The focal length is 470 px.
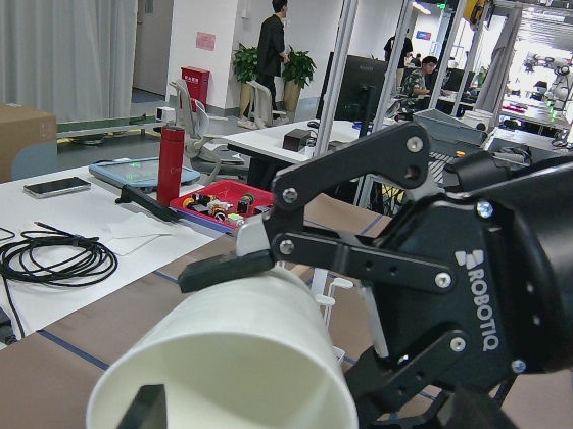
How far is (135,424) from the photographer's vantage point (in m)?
0.118

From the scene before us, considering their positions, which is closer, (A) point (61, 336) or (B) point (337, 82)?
(A) point (61, 336)

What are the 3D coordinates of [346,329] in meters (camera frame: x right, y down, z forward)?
(0.102, 0.196, 0.804)

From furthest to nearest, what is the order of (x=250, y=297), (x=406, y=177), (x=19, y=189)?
(x=19, y=189), (x=406, y=177), (x=250, y=297)

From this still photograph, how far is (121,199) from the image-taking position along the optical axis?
1310 millimetres

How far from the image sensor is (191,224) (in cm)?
124.9

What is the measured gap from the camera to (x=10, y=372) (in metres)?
0.577

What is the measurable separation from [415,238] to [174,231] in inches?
42.63

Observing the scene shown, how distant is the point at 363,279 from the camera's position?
0.572ft

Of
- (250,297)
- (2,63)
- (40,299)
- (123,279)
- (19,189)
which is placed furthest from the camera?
(2,63)

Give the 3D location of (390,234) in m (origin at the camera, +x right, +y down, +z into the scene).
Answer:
(0.040, 0.008, 0.182)

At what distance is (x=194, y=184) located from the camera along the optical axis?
151.3cm

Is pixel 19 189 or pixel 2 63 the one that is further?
pixel 2 63

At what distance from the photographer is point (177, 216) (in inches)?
49.45

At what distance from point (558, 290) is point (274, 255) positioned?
0.316 feet

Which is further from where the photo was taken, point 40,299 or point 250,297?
point 40,299

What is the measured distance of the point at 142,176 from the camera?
1.454m

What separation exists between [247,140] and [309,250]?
215.8cm

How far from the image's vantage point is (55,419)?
1.728ft

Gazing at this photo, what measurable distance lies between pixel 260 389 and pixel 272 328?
0.042m

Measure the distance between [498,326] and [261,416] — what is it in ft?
0.309

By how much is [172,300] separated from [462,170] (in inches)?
26.37

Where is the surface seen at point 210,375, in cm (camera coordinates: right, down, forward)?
(-2.6, 5.6, 16.3)
